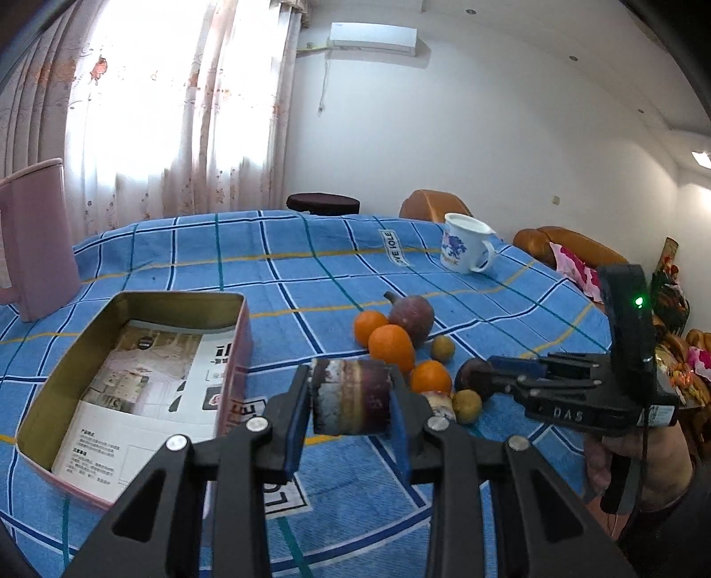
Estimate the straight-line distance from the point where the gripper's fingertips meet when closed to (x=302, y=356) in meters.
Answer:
0.12

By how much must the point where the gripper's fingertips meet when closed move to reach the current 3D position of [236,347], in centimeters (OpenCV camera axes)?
(-7.7, -0.4, 4.6)

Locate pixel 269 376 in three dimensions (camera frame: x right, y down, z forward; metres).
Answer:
(-0.065, 0.060, 0.213)

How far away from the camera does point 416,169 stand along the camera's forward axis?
226.4 cm

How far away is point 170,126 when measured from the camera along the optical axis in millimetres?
908

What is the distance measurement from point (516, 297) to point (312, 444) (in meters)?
0.42

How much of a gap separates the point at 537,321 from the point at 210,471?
0.45 meters

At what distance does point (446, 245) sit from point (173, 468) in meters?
0.52

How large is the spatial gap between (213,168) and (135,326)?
154.9 centimetres

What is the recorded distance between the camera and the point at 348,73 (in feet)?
6.12

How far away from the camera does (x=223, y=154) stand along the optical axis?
142.7 cm

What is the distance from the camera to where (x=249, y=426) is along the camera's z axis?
0.07 metres

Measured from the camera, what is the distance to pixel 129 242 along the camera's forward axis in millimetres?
339

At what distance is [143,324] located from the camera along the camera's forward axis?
0.23 m

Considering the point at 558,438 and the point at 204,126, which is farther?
the point at 204,126

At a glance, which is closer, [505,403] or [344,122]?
[505,403]

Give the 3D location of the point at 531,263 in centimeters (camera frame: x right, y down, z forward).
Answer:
(37.6, -8.3, 45.9)

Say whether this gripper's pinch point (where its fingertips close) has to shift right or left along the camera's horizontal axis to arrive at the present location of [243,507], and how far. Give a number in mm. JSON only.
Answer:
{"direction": "left", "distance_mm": 22}

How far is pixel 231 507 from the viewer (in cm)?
4.3

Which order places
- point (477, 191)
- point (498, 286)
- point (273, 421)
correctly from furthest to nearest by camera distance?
point (477, 191) → point (498, 286) → point (273, 421)

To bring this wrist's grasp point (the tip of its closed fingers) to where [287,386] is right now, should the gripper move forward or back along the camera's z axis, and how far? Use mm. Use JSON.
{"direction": "forward", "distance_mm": 77}

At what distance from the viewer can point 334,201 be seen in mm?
2094

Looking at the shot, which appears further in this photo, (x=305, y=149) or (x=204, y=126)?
(x=305, y=149)

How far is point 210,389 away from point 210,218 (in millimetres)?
337

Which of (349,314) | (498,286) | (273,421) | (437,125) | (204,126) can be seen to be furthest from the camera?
(437,125)

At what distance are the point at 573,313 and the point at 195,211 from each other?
1.66m

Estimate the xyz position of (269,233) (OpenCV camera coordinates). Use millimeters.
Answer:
(-131, -119, 432)
